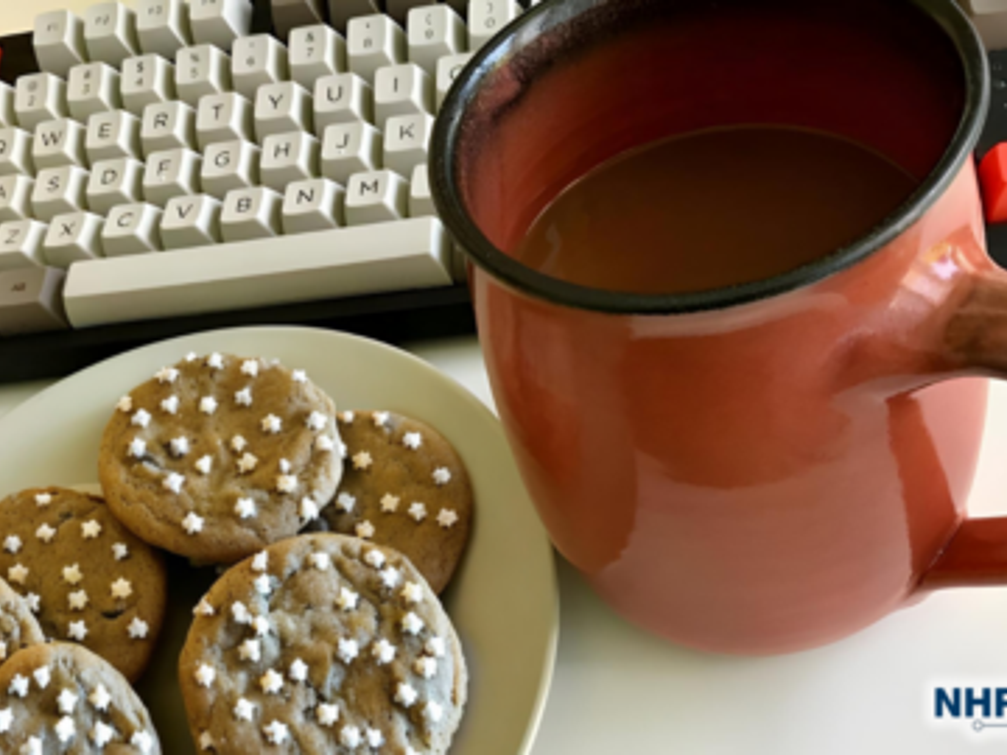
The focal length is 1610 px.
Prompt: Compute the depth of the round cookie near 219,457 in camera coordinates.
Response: roughly 42.8 centimetres

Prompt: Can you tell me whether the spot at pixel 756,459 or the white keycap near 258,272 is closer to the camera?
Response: the spot at pixel 756,459

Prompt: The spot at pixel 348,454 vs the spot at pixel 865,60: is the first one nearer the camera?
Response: nope

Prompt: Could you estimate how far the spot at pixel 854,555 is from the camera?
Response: roughly 33.7 centimetres

